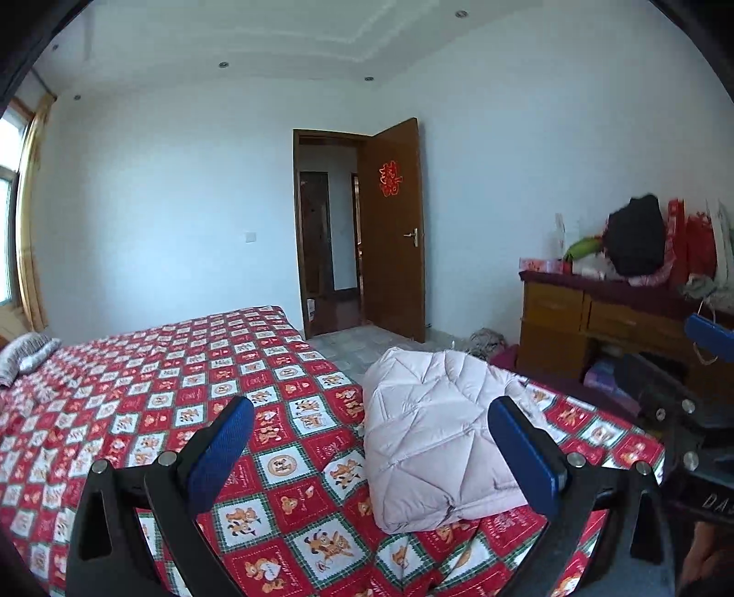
The depth of the pale pink quilted coat located at column 441, row 441 is 0.33 metres.
In this photo, of the spot at pixel column 155, row 286 and the red patterned bedspread located at column 152, row 404, the more distant one is the spot at pixel column 155, row 286.
Between the spot at pixel column 219, row 214 and the spot at pixel column 530, row 130, the greater distance from the camera belongs to the spot at pixel column 219, row 214.
Judging by eye, the spot at pixel column 372, row 182 is 2.55 metres from the camera.
The spot at pixel column 322, row 251 lies at roughly 4.05 metres from the camera.
Along the camera's viewing axis, the spot at pixel column 382, row 284 is 2.75 metres out.
